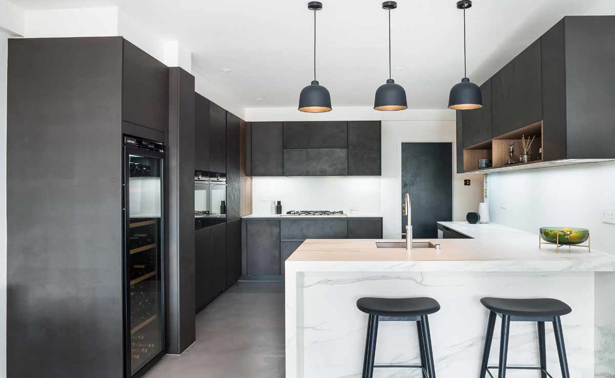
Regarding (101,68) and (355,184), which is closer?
(101,68)

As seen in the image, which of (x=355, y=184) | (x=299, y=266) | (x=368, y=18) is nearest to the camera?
(x=299, y=266)

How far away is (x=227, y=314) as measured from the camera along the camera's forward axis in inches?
170

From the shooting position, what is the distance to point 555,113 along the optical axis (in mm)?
2666

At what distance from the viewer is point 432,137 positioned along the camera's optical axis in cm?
636

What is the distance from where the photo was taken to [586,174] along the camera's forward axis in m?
3.12

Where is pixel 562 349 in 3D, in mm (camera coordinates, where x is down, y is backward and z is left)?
(883, -2225, -1401)

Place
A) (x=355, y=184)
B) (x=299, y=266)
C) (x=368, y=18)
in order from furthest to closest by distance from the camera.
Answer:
(x=355, y=184) > (x=368, y=18) > (x=299, y=266)

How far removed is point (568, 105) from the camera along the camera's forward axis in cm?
252

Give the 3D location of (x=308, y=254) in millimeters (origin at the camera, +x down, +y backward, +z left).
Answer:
(422, -2592, -8)

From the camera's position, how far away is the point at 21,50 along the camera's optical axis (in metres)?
2.63

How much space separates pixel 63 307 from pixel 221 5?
89.1 inches

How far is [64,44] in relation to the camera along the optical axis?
2.62 m

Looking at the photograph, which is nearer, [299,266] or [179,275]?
[299,266]

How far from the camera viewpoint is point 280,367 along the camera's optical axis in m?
3.03

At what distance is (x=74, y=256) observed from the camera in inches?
102

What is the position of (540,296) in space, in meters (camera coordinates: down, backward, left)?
(0.68, -2.57, -1.48)

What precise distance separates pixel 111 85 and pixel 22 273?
4.42 ft

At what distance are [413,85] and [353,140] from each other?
52.7 inches

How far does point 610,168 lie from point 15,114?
400 cm

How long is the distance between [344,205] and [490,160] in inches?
91.6

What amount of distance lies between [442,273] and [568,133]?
1.17 m

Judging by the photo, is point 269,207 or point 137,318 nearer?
point 137,318
